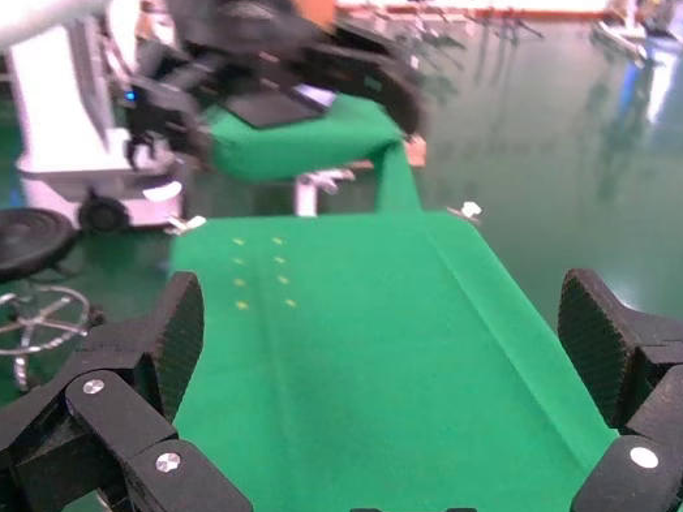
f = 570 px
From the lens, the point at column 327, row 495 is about 58.9 centimeters away.
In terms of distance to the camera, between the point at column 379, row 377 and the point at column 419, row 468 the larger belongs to the point at column 379, row 377.
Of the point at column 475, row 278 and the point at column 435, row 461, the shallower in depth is the point at column 435, row 461.
